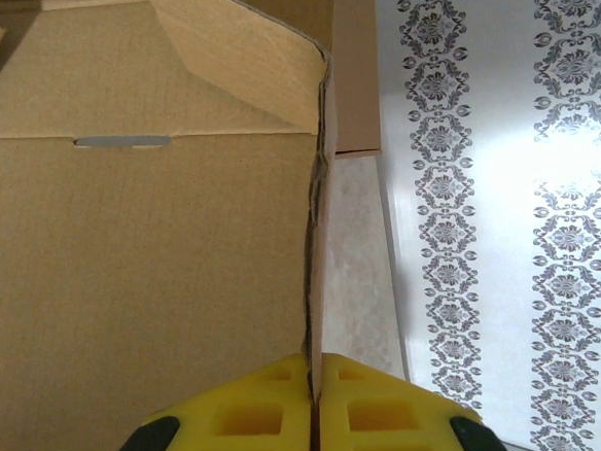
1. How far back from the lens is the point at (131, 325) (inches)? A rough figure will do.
About 5in
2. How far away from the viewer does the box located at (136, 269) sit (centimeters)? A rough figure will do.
About 14cm
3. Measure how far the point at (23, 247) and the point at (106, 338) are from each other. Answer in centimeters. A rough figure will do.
About 5cm
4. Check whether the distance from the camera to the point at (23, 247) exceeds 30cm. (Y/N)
N
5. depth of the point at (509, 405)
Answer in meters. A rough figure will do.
About 0.55m
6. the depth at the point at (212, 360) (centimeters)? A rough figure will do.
About 13cm
